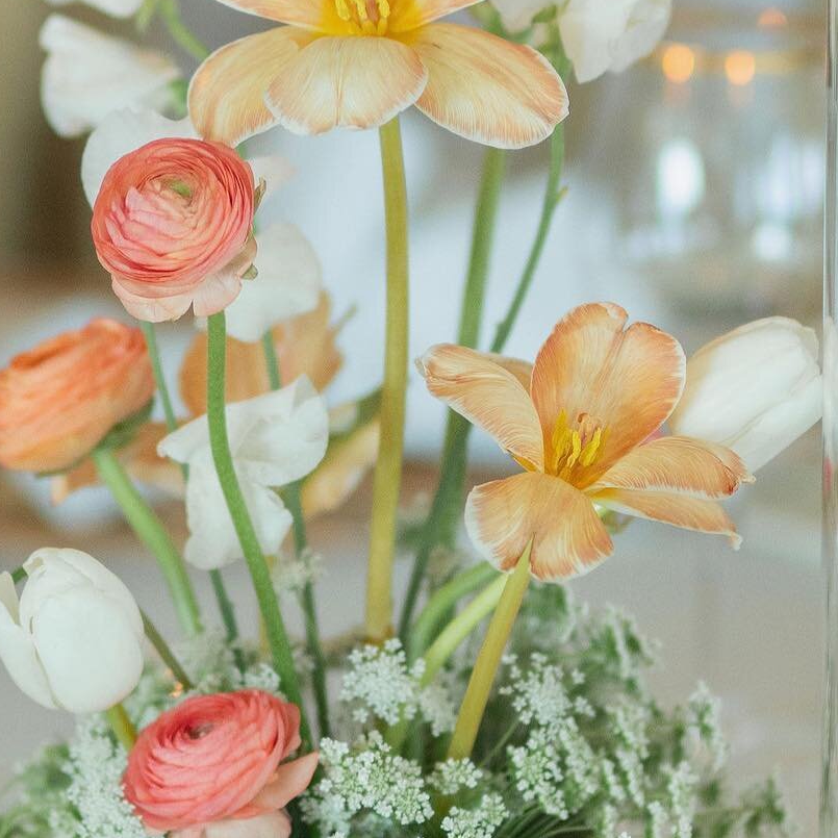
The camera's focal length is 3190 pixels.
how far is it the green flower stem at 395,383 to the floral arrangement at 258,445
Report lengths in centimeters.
4.3 centimetres
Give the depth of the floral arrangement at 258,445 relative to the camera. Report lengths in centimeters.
88.3 centimetres
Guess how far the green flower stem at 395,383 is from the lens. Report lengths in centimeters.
89.5 centimetres
